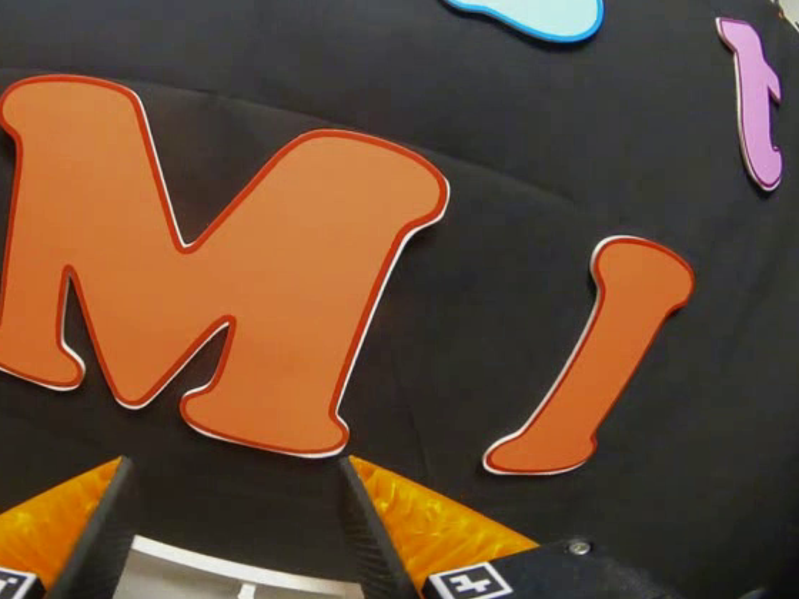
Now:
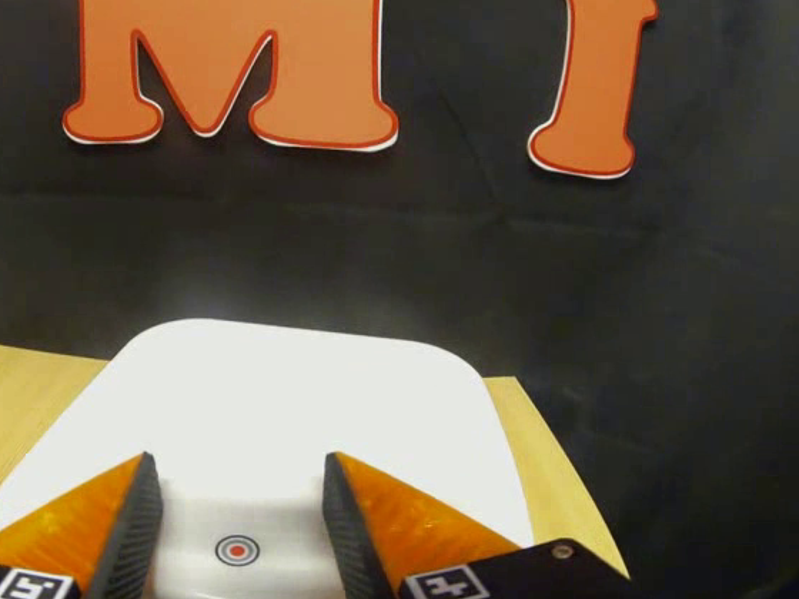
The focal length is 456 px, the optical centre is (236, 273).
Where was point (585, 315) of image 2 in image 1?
hidden
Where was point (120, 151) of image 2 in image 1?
[34, 389]
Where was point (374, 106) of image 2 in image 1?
[326, 419]
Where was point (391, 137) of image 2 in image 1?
[336, 448]
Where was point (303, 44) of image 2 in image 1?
[263, 342]
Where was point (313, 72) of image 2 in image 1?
[266, 376]
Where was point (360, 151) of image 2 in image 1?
[298, 456]
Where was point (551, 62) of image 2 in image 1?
[548, 369]
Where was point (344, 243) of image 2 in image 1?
[254, 519]
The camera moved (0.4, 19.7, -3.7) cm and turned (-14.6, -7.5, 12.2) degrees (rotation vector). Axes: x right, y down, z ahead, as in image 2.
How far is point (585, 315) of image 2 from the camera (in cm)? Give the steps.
Same point in image 1: hidden, so can't triangulate
Estimated depth ≈ 49.0 cm
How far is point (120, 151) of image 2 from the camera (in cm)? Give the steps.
Same point in image 1: (34, 389)
Lens distortion: too large to triangulate
Estimated depth ≈ 46.6 cm
